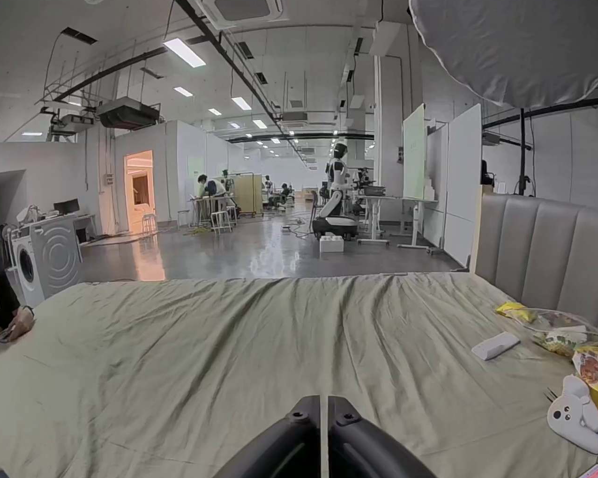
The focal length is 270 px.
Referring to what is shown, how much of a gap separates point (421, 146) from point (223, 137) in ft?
19.171

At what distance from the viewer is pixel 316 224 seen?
13.588 ft

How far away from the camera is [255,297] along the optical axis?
2.695 feet

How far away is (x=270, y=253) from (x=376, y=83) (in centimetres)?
475.6

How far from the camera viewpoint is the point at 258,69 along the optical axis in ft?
21.640

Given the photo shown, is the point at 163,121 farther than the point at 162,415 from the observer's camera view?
Yes

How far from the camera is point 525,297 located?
0.619m

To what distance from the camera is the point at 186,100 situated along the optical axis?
22.611 ft

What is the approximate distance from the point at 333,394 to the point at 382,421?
9.8cm

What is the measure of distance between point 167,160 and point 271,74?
3710mm

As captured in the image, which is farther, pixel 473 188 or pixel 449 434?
pixel 473 188

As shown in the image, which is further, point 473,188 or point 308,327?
point 473,188

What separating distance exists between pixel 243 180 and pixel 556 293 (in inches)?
275.41

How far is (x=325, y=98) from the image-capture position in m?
7.173

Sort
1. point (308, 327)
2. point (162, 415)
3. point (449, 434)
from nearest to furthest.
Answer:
point (449, 434)
point (162, 415)
point (308, 327)

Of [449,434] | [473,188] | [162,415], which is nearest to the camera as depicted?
[449,434]

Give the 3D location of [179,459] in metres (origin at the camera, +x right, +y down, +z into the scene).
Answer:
(-0.176, 0.289, 0.254)

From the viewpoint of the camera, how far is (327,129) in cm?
729.4

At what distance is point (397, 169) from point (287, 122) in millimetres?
3631

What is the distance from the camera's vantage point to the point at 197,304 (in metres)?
0.785

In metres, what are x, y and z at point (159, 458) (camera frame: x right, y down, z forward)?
(-0.208, 0.290, 0.251)

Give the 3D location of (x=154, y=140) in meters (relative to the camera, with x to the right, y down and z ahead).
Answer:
(-3.926, -2.809, 6.401)

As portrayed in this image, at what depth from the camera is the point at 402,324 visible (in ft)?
2.005
